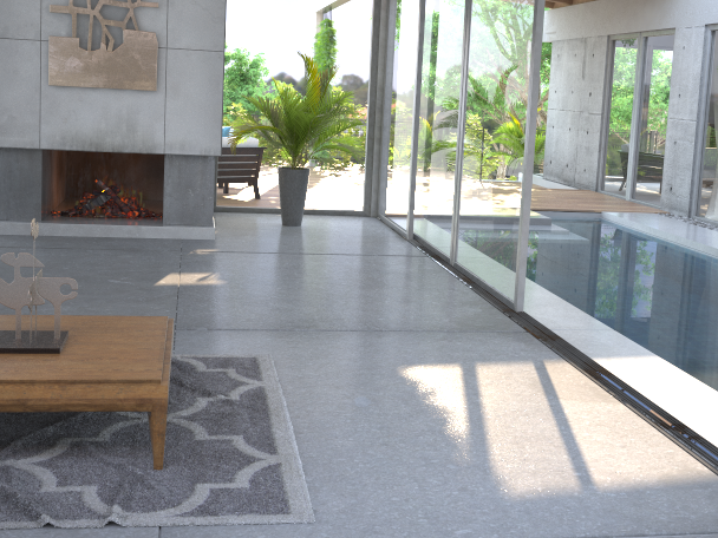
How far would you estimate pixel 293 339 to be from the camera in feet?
19.9

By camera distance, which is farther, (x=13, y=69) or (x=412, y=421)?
(x=13, y=69)

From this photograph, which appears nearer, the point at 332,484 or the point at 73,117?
the point at 332,484

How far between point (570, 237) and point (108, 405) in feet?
27.4

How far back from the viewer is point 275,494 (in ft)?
12.3

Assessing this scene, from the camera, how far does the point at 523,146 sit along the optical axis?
698 centimetres

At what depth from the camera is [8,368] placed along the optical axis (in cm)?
396

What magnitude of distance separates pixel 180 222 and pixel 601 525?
6.75m

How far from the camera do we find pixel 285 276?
315 inches

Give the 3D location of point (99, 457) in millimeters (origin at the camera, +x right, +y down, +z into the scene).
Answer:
(-974, 708, 4035)

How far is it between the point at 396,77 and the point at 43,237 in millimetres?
4004

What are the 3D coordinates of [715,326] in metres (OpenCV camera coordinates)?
(2.49, 0.40, 7.22)

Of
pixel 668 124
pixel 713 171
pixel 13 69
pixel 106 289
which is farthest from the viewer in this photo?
pixel 668 124

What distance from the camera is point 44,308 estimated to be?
21.6 ft

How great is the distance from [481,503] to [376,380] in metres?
1.58

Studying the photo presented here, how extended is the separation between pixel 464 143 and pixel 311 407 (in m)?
4.22

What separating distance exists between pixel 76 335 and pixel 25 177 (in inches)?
213

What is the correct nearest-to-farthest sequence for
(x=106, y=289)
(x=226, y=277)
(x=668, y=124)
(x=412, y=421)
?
(x=412, y=421) < (x=106, y=289) < (x=226, y=277) < (x=668, y=124)

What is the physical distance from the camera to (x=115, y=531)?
11.3 feet

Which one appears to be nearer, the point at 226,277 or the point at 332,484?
the point at 332,484

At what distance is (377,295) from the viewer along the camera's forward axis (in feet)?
24.4

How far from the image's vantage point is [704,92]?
42.7 feet

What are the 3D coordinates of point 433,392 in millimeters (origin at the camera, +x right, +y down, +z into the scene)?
(367, 601, 5124)
